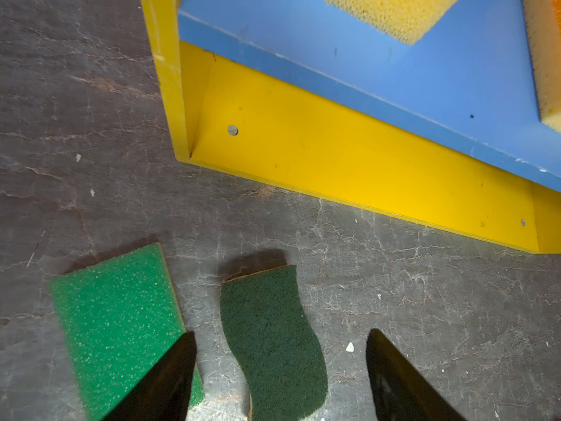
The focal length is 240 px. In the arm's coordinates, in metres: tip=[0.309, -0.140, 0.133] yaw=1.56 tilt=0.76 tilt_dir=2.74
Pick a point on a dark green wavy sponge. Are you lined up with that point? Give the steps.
Dark green wavy sponge: pixel (273, 341)
Spot straight below the gripper: (238, 304)
Error right in the image: about 0.028 m
Error up in the image: about -0.028 m
Image right, in the arm's axes = (cos(yaw), sin(yaw)) = (cos(1.56), sin(1.56)) = (0.011, 1.000)
Image up, in the arm's axes = (-sin(yaw), cos(yaw)) = (-1.000, 0.011)
Move = error right * image right + error up * image up = 0.028 * (0.011, 1.000) + (-0.028) * (-1.000, 0.011) = (0.028, 0.028) m
New position = tip + move = (0.309, -0.140) + (0.028, 0.028) = (0.337, -0.112) m
Length of the move = sqrt(0.028^2 + 0.028^2) = 0.040 m
Lined up (within 0.02 m)? 0.040 >= 0.02, so no
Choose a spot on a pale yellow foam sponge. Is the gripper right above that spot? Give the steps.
Pale yellow foam sponge: pixel (404, 18)
Spot straight below the gripper: (238, 304)
Error right in the image: about 0.050 m
Error up in the image: about 0.134 m
Image right, in the arm's axes = (cos(yaw), sin(yaw)) = (cos(1.56), sin(1.56)) = (0.011, 1.000)
Image up, in the arm's axes = (-sin(yaw), cos(yaw)) = (-1.000, 0.011)
Move = error right * image right + error up * image up = 0.050 * (0.011, 1.000) + 0.134 * (-1.000, 0.011) = (-0.133, 0.051) m
New position = tip + move = (0.309, -0.140) + (-0.133, 0.051) = (0.176, -0.089) m
Length of the move = sqrt((-0.133)^2 + 0.051^2) = 0.142 m
Lined up (within 0.02 m)? 0.142 >= 0.02, so no
